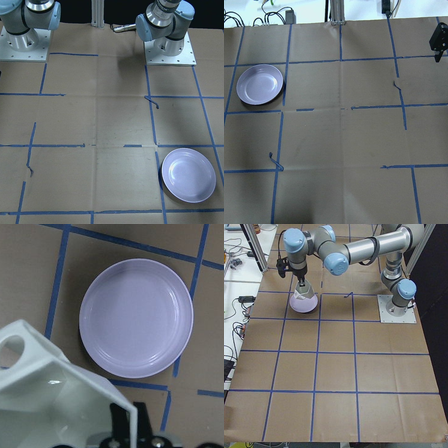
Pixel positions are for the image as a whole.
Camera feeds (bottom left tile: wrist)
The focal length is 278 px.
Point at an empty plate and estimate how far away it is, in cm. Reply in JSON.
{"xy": [137, 317], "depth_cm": 47.8}
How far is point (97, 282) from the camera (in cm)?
44.4
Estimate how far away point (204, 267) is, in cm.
50.2
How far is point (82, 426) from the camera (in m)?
0.208
